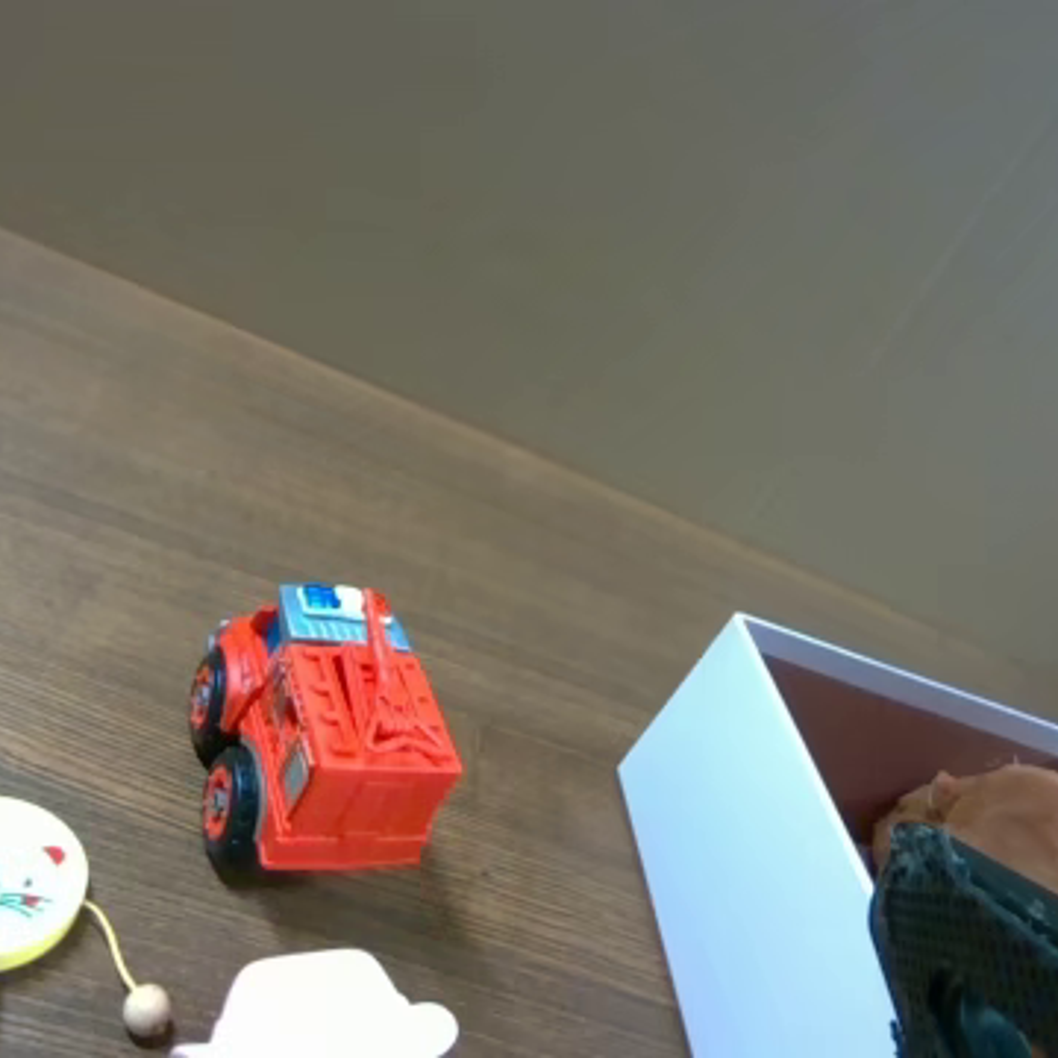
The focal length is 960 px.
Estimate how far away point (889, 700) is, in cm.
38.1
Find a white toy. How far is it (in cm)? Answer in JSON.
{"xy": [312, 1003], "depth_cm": 22.0}
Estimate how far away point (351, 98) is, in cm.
53.6
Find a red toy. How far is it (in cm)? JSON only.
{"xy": [318, 724], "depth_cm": 25.9}
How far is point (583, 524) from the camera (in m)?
0.59
